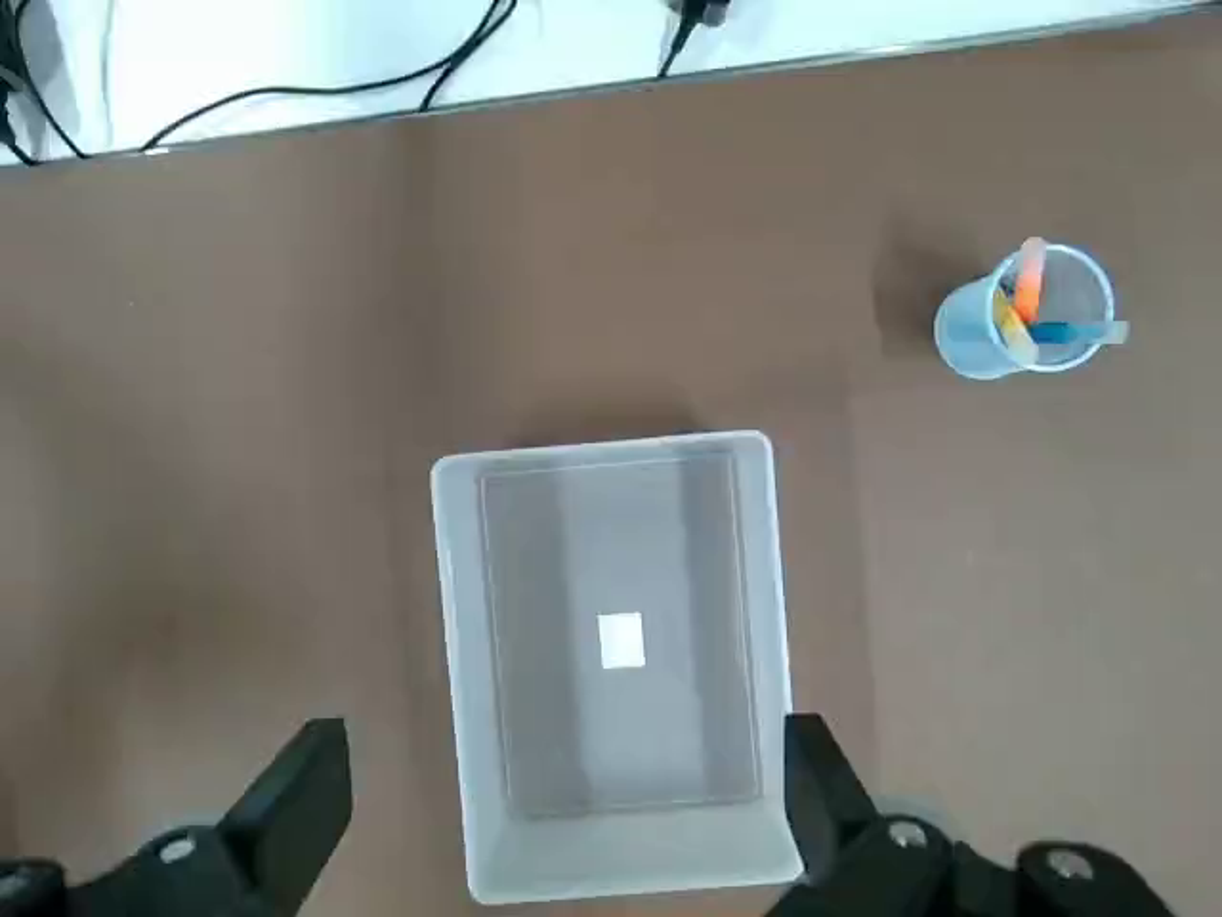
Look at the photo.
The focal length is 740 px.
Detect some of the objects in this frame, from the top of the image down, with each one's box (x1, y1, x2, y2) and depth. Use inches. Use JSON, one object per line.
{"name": "colored marker", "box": [1014, 237, 1046, 325], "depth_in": 19.7}
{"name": "light blue cup", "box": [934, 245, 1115, 380], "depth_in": 20.9}
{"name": "colored marker", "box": [993, 288, 1039, 365], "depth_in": 20.3}
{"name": "colored marker", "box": [1027, 321, 1130, 344], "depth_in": 20.7}
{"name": "clear plastic bin", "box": [432, 432, 802, 904], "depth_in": 24.0}

